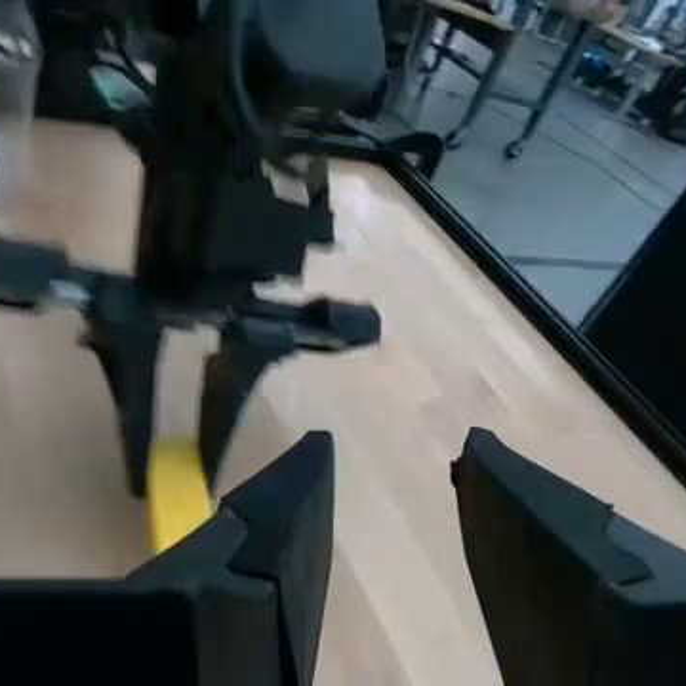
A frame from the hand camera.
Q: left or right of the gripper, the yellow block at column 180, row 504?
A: left
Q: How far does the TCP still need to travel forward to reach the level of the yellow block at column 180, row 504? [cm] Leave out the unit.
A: 12.5
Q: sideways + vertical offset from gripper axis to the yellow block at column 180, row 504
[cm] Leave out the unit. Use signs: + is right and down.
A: [-8.0, 9.8]
